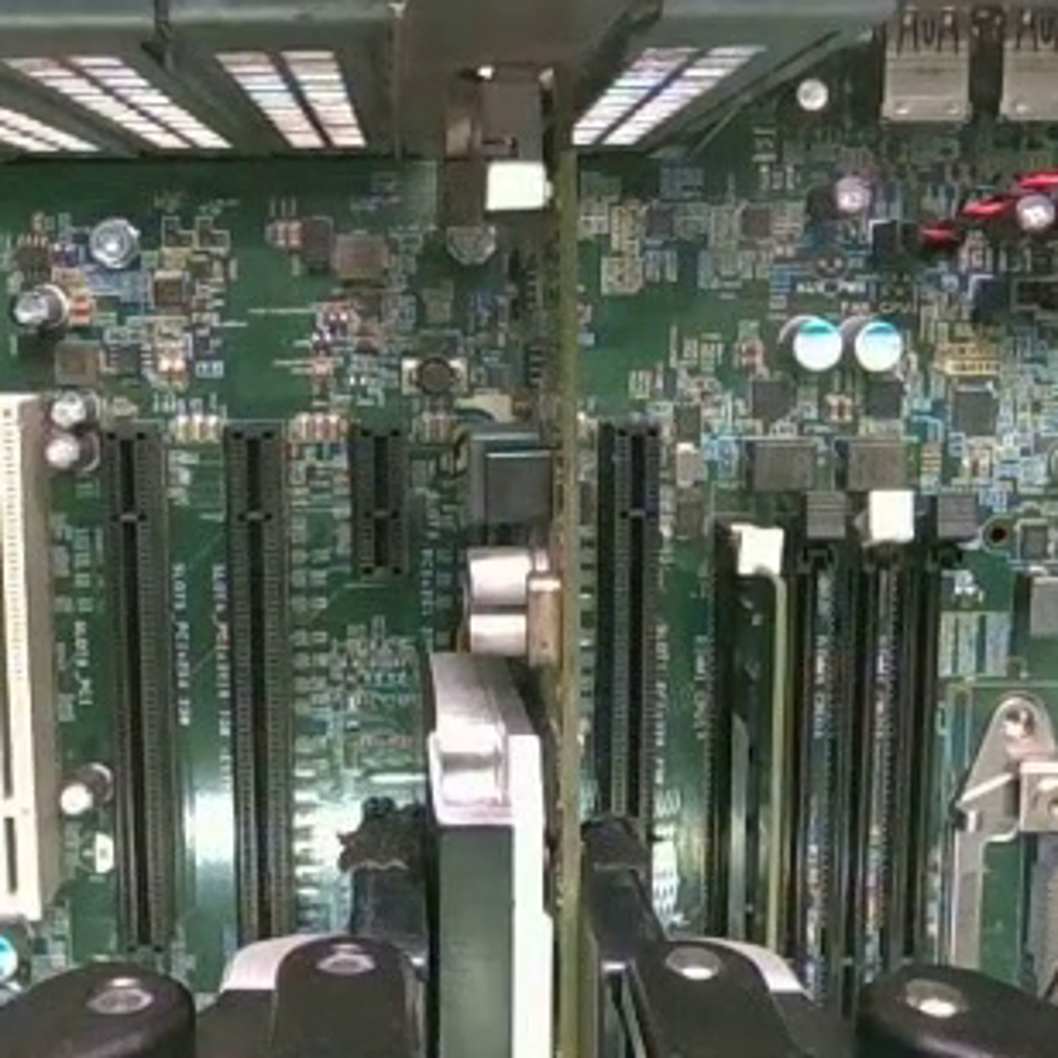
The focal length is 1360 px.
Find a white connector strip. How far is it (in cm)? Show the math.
Location: (8, 424)
Opposite edges: (2, 396), (19, 914)
Apparent span = √((19 − 2)² + (914 − 396)²) = 518 px
Physical span ≈ 8.5 cm
Depth = focal length × physical span / apparent span = 1360 × 8.5 / 518 = 22.3 cm
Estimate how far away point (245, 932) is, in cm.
23.2
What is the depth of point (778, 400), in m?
0.22
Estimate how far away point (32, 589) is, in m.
0.22
